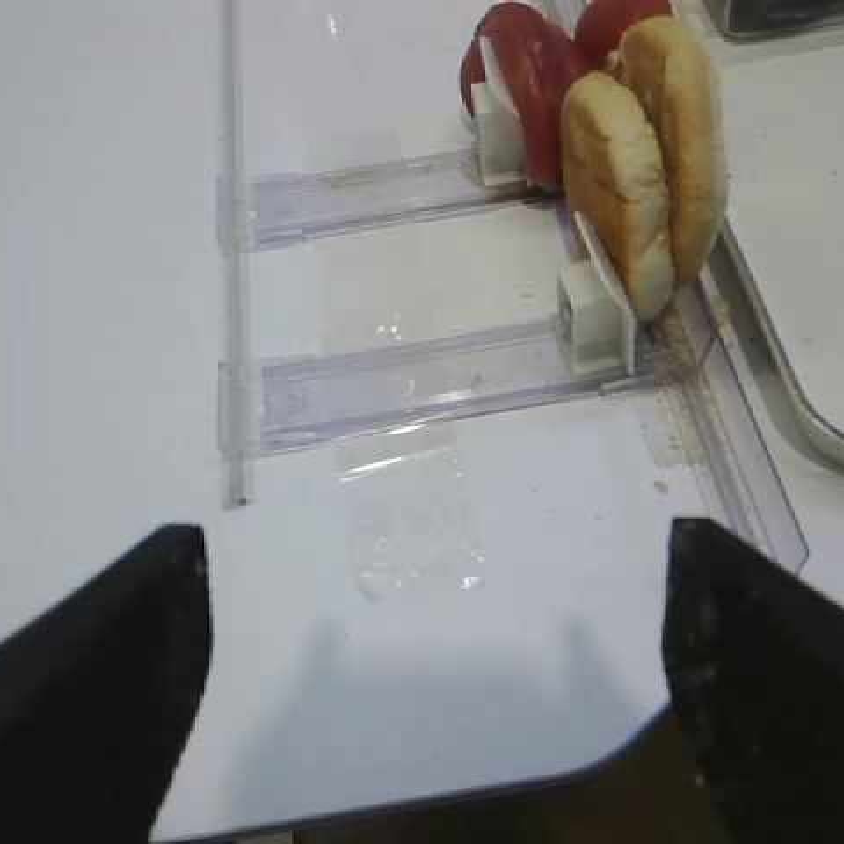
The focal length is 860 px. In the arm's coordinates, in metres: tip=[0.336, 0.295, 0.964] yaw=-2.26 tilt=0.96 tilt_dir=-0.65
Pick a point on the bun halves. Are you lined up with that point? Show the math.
Bun halves: at (640, 159)
Going straight down, the gripper lands at: (468, 772)
Error right in the picture ≈ 0.062 m
Error up in the picture ≈ 0.160 m
Picture right, in the arm's axes = (cos(yaw), sin(yaw)) = (cos(-2.26), sin(-2.26)) = (-0.636, -0.772)
Picture up, in the arm's axes = (-sin(yaw), cos(yaw)) = (0.772, -0.636)
Move = error right · picture right + error up · picture up = 0.062 · (-0.636, -0.772) + 0.160 · (0.772, -0.636) = (0.084, -0.150) m
Target = tip + move = (0.336, 0.295) + (0.084, -0.150) = (0.420, 0.145) m
Distance to move = √(0.084² + (-0.150)²) = 0.172 m
Lined up (within 0.02 m)? 0.172 ≥ 0.02, so no
